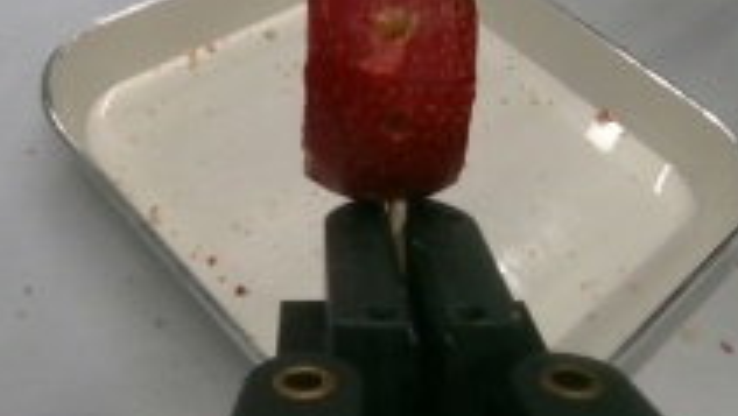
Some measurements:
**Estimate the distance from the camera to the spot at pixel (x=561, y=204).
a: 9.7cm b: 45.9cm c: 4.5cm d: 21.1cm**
d

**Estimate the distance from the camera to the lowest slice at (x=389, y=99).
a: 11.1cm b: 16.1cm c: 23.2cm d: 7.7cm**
d

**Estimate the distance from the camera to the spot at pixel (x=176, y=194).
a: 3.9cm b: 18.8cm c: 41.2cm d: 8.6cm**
b

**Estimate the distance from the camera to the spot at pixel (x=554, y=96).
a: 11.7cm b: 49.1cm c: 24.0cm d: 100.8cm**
c

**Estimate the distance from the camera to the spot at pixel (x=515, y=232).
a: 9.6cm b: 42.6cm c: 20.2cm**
c

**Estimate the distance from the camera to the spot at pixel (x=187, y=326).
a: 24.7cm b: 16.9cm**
b

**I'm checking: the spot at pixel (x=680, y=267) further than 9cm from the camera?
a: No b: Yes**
b

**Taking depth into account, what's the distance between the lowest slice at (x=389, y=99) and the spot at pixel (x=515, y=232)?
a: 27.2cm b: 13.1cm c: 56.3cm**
b

